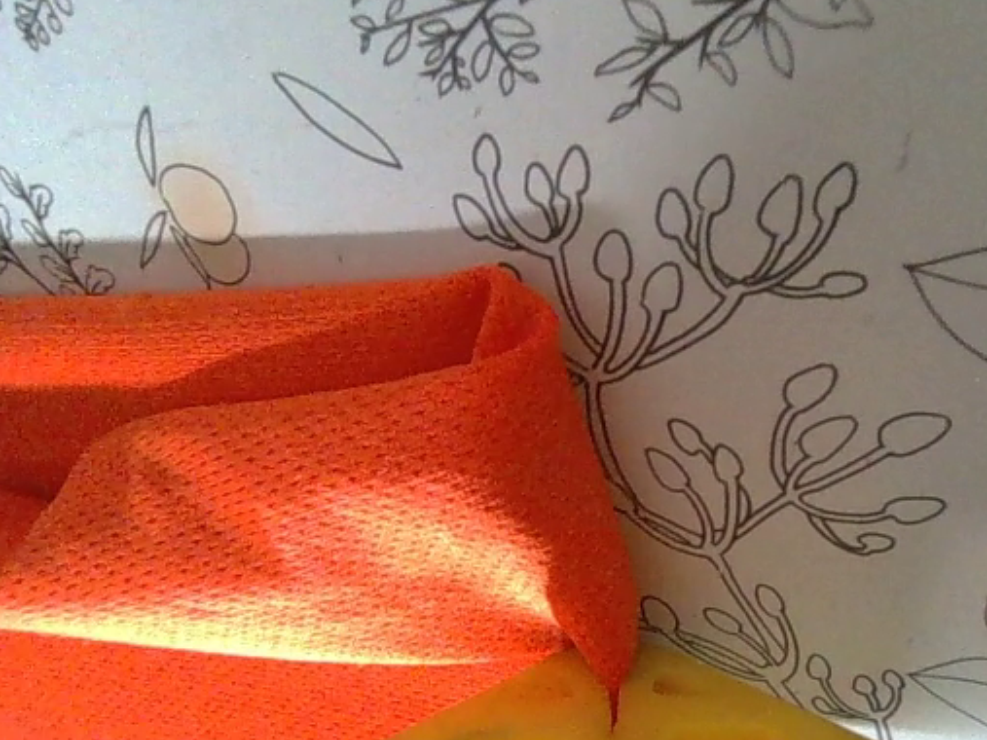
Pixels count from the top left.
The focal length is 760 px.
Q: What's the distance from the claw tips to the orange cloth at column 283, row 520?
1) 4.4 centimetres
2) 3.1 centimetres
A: 1) 4.4 centimetres
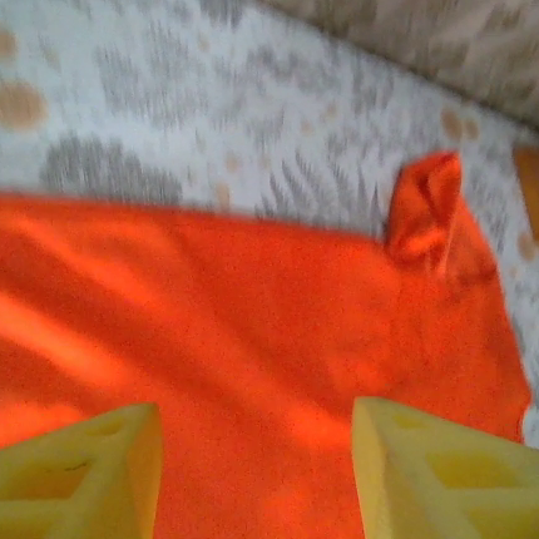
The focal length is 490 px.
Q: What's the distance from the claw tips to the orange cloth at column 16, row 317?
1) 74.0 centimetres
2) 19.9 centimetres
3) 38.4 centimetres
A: 2) 19.9 centimetres
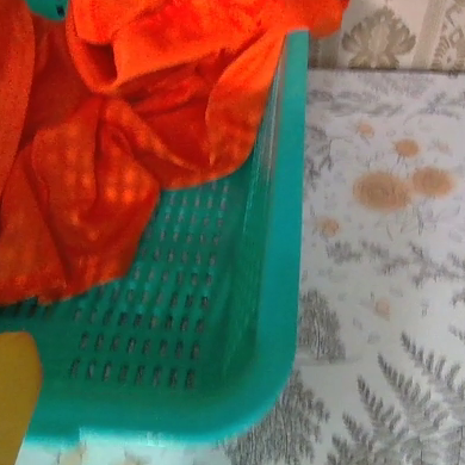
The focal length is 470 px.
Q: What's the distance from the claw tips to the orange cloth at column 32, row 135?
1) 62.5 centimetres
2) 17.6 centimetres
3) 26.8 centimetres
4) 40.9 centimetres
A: 3) 26.8 centimetres
